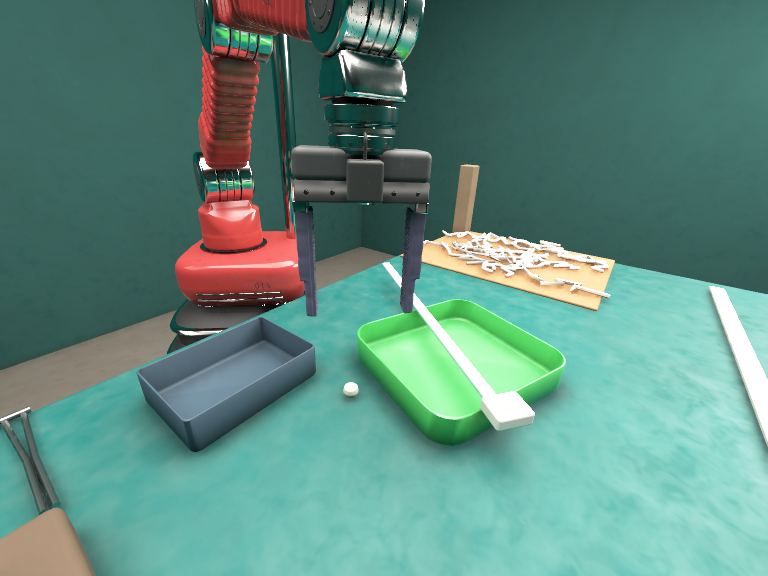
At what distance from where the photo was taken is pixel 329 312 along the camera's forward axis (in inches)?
31.68

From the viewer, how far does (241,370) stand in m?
0.594

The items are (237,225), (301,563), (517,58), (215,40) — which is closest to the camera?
(301,563)

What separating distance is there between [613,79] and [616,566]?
253.2 centimetres

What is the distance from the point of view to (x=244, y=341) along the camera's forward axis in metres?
0.642

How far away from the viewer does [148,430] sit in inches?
18.69

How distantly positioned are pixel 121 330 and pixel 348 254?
1.962 m

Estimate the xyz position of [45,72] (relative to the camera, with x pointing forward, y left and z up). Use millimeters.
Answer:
(1499, 1528, 973)

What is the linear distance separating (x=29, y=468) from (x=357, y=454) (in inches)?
15.74

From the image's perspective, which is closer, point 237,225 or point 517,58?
point 237,225

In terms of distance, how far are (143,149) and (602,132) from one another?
2.756 m

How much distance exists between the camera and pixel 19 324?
1.662m

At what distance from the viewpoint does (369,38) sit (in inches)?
10.27

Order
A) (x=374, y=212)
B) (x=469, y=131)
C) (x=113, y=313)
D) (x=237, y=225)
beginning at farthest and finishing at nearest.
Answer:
(x=374, y=212)
(x=469, y=131)
(x=113, y=313)
(x=237, y=225)

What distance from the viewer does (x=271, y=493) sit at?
0.399 metres

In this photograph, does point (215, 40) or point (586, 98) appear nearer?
point (215, 40)

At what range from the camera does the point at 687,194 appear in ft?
6.433

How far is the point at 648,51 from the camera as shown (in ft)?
6.142

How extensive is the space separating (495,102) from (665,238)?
1.452 meters

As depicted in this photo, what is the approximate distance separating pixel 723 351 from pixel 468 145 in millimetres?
2300

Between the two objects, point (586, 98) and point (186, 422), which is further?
point (586, 98)

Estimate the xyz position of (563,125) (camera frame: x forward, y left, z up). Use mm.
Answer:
(2218, -1199, 1085)

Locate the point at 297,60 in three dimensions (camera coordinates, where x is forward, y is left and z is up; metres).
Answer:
(2.455, 0.639, 1.682)
